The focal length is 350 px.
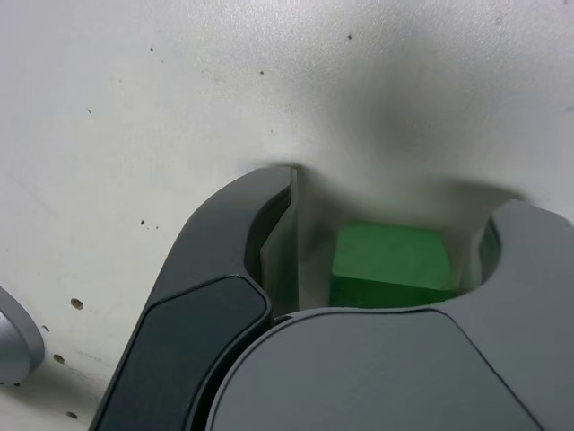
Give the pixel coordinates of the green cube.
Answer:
(390, 260)

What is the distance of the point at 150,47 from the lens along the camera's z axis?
129mm

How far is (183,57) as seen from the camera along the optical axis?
0.128m

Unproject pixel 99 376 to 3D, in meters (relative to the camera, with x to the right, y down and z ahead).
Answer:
(-0.134, 0.116, 0.250)

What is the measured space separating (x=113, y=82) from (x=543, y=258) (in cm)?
15.3

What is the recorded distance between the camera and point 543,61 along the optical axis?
0.103 m

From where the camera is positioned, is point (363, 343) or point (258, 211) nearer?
point (363, 343)

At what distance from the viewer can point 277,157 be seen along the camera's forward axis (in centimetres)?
13.9

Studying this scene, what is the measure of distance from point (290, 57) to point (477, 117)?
0.215 ft

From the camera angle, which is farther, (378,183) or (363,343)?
(378,183)

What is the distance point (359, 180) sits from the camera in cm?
13.5

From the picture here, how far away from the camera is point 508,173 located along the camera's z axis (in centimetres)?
12.1

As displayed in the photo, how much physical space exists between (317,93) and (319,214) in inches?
1.89

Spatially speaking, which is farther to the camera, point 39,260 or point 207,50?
point 39,260

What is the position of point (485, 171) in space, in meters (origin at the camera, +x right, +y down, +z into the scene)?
(0.071, -0.016, 0.122)

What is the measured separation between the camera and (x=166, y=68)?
0.432ft

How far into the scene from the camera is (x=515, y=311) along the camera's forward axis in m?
0.061

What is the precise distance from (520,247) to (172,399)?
7.4 cm
